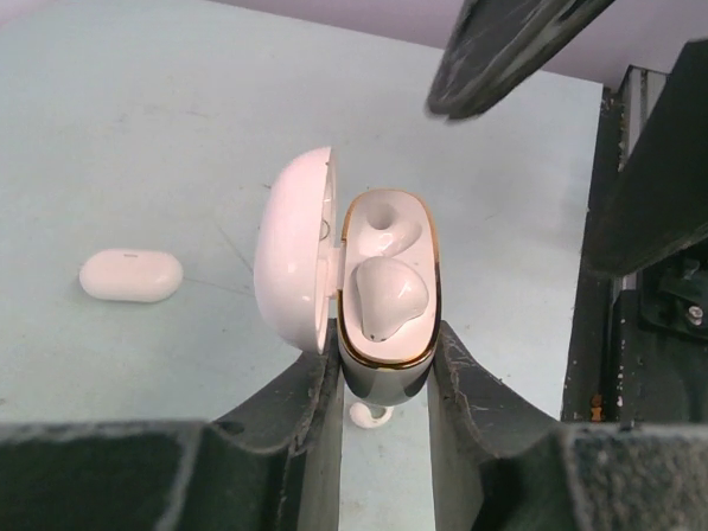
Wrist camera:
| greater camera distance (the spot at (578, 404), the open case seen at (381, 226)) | The spot at (578, 404). |
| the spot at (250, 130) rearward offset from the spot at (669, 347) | 7.1 inches. |
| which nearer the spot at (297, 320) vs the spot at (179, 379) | The spot at (297, 320). |
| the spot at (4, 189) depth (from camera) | 17.8 inches. |
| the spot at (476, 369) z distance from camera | 4.0 inches. |
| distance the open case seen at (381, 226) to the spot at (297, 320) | 1.7 inches. |
